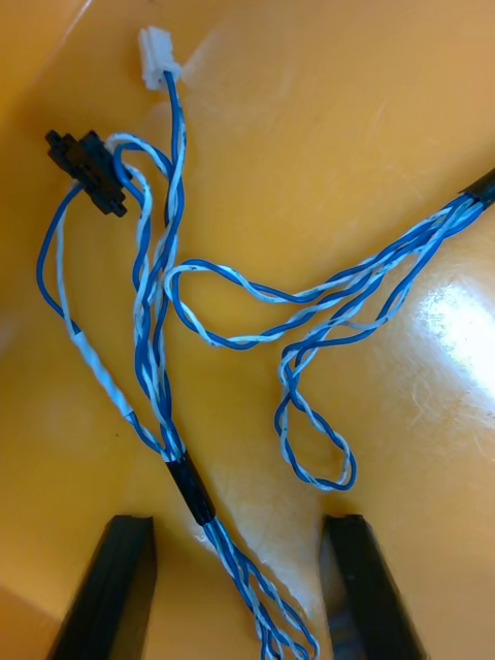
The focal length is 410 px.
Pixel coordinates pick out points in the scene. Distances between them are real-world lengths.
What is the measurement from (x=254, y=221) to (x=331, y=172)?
0.057ft

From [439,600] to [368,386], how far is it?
0.221 ft

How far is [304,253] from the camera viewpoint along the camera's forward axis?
8.1 cm

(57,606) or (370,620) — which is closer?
(370,620)

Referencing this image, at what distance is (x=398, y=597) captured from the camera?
77 mm

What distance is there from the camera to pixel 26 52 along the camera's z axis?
2.81 inches

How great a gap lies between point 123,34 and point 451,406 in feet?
0.324

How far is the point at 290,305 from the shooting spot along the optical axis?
83 millimetres

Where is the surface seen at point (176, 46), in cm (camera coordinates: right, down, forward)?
(-1.1, -5.1, 7.2)

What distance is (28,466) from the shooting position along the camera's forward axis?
9.5cm

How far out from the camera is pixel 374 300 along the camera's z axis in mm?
81

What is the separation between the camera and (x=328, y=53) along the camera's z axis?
72 mm

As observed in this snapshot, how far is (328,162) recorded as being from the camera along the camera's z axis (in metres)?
0.077

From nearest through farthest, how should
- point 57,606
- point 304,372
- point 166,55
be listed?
1. point 166,55
2. point 304,372
3. point 57,606

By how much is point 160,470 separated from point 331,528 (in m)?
0.042

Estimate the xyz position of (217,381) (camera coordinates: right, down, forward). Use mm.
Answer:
(-5, 11, 88)

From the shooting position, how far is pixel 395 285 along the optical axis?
80 mm

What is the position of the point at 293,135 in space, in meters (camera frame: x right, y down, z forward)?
(0.010, -0.036, 0.076)

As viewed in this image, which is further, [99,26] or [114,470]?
[114,470]

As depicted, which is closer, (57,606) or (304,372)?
(304,372)

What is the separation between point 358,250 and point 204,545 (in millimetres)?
80

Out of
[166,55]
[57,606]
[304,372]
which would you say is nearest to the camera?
[166,55]

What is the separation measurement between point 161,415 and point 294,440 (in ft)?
0.100
